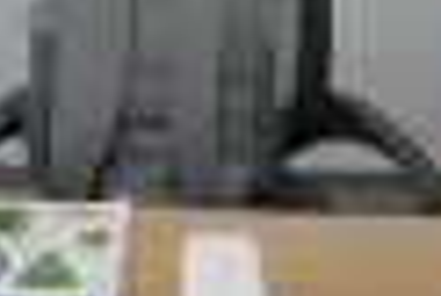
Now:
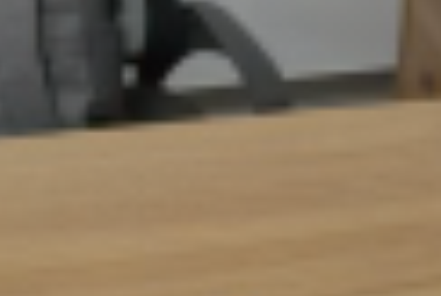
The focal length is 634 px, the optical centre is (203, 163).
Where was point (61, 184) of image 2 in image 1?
[396, 265]
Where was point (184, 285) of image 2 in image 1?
out of view
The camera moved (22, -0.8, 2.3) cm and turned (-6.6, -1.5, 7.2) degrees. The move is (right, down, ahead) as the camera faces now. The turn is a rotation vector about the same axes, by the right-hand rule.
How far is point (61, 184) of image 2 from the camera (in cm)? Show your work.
Same point in image 1: (396, 265)
Lens distortion: too large to triangulate
Estimated depth ≈ 36.5 cm
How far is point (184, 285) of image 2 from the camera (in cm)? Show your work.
Same point in image 1: out of view, so can't triangulate
Estimated depth ≈ 29.8 cm
